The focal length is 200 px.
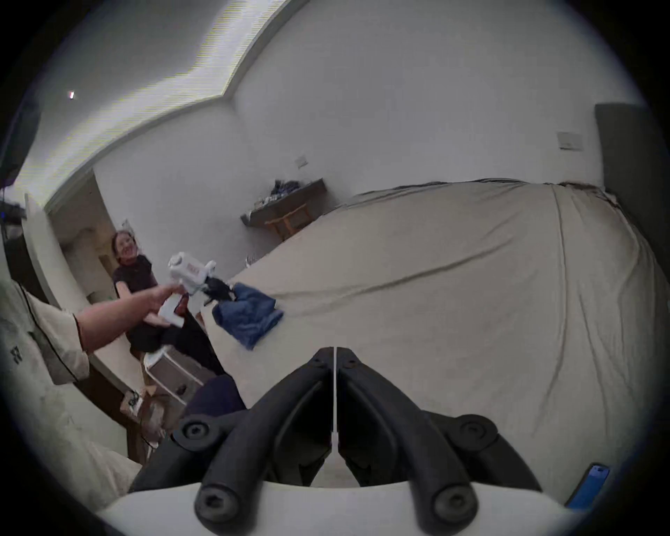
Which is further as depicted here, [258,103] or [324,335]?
[258,103]

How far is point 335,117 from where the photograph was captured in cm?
126.8

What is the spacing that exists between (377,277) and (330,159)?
1.418m

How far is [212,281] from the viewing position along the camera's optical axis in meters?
0.529

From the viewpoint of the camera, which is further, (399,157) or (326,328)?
(399,157)

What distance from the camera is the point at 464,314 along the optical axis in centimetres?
35.2

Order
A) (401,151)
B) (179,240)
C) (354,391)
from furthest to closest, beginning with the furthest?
(179,240) → (401,151) → (354,391)

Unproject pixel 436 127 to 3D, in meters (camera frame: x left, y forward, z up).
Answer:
(-0.622, 0.911, 0.864)

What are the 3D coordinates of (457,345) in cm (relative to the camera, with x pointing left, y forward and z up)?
(-22.9, 30.7, -14.3)

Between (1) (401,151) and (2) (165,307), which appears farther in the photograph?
(1) (401,151)

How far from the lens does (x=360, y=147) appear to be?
4.389 feet

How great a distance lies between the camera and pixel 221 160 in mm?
1899

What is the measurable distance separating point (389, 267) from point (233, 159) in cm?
238.3

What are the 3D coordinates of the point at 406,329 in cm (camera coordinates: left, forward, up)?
(-15.1, 38.9, -12.9)

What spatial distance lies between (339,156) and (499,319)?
1.625 m

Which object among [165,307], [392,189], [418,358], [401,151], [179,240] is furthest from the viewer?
[179,240]

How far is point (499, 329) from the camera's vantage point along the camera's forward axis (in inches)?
11.13

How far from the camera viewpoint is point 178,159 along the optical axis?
1563mm

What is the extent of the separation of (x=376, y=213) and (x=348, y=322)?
2.503ft

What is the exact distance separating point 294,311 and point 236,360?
23.5cm

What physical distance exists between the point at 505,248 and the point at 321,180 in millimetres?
1693

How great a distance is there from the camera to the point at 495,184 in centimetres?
82.6

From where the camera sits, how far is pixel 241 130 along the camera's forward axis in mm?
1933
